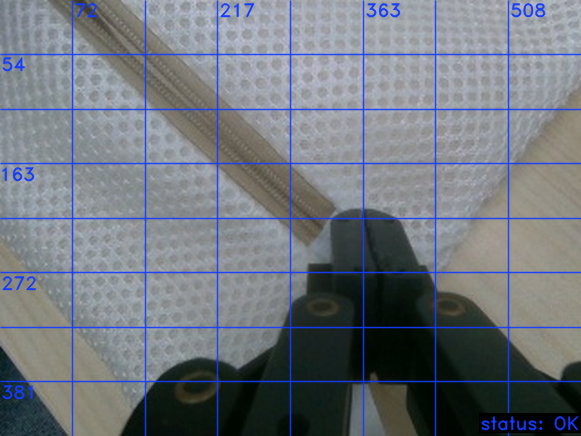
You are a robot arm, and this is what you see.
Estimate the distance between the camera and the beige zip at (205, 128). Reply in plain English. The camera sees the beige zip at (205, 128) at a depth of 10.5 cm.
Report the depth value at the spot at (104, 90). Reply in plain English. The scene depth at the spot at (104, 90) is 10.5 cm.
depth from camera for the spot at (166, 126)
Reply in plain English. By my estimate, the spot at (166, 126) is 10.5 cm from the camera.
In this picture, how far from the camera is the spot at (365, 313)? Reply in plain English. The camera is separated from the spot at (365, 313) by 7.1 cm.
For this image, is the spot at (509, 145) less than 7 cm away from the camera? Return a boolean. False
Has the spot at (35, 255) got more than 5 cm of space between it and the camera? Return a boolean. True
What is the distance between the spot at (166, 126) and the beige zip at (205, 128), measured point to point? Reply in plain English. The actual distance between the spot at (166, 126) and the beige zip at (205, 128) is close to 1.0 cm.
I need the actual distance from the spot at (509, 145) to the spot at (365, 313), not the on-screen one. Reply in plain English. From the spot at (509, 145) to the spot at (365, 313) it is 7.0 cm.
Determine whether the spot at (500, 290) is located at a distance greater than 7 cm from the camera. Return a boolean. True
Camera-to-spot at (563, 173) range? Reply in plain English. In camera coordinates, the spot at (563, 173) has a depth of 10.8 cm.
